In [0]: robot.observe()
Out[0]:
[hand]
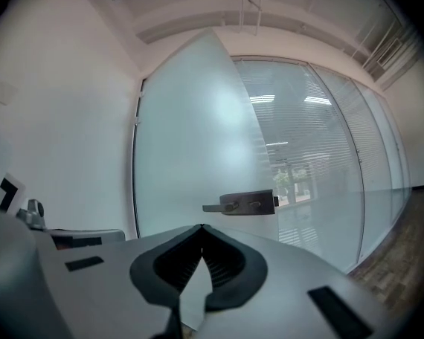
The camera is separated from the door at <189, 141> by 0.50 meters.
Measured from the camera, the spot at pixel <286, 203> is 0.64 meters away.
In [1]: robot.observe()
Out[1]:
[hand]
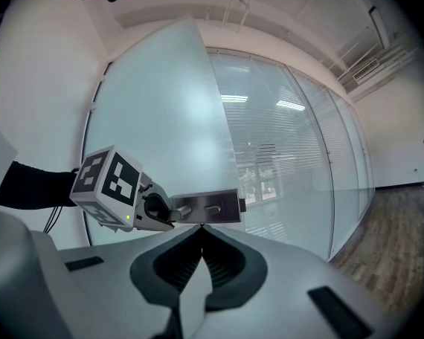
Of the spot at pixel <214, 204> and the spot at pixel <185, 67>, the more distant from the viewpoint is the spot at pixel <185, 67>.
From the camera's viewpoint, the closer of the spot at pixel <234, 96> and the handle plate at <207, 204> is the handle plate at <207, 204>.
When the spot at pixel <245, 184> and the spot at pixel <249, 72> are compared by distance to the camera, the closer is the spot at pixel <245, 184>.
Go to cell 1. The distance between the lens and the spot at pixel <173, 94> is 0.31 meters.
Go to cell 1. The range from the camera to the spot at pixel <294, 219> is 0.67 meters.
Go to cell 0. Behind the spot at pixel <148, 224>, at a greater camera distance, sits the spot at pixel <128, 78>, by 0.11 meters.
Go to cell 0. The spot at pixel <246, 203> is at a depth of 0.34 meters.
